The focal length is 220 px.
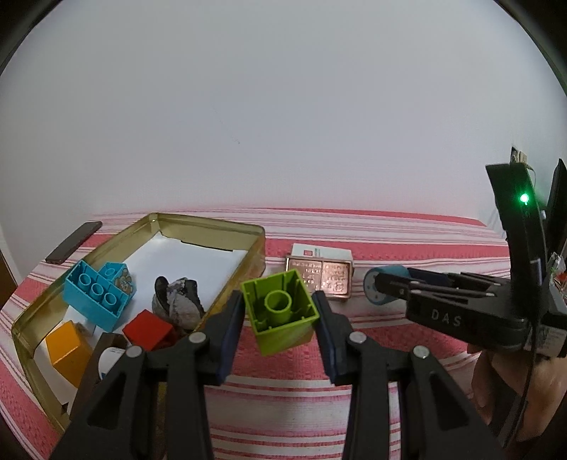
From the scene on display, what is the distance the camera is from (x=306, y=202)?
1.504 ft

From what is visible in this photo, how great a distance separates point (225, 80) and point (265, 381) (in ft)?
1.506

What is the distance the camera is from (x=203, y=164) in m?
0.408

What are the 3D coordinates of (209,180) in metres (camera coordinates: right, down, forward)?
(-0.145, -0.131, 0.426)

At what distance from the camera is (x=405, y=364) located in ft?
0.206

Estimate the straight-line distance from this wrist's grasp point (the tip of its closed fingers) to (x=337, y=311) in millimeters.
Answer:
108

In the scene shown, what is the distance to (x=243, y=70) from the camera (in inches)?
12.22

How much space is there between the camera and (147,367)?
0.198 ft

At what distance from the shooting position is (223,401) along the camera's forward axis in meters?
0.128

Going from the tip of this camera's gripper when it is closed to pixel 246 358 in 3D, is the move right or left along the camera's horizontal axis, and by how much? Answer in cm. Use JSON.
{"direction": "left", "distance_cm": 2.8}

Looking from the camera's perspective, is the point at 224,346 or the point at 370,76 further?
the point at 370,76

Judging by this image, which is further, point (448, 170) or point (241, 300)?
point (448, 170)

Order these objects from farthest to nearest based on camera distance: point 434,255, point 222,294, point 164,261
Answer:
point 434,255, point 164,261, point 222,294

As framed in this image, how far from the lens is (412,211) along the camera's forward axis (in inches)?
18.48

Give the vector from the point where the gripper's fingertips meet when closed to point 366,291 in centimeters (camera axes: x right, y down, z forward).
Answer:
(8.7, 1.4, 7.2)

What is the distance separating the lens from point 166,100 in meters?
0.328

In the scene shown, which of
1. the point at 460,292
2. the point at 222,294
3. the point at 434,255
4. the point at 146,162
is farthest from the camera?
the point at 146,162

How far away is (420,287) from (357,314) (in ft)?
0.309

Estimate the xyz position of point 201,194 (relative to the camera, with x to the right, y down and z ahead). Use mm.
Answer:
(-167, -104, 441)

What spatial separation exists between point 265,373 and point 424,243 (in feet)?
1.150

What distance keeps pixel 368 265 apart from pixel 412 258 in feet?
0.287

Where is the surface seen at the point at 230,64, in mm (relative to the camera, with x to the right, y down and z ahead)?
(-92, -336, 302)

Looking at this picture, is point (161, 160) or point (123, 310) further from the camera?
point (161, 160)

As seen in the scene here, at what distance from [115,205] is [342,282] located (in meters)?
0.551

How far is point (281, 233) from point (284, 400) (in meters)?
0.263

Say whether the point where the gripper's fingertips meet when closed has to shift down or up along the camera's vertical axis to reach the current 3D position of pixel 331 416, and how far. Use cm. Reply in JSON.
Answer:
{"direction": "down", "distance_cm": 9.1}

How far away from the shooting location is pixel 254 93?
338 mm
